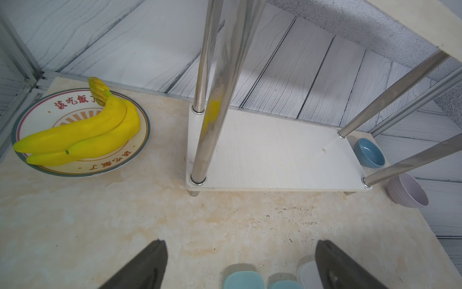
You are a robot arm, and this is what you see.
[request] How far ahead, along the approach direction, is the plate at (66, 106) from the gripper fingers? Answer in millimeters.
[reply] 261 millimeters.
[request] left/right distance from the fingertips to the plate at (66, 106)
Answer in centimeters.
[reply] Left by 33.5 centimeters.
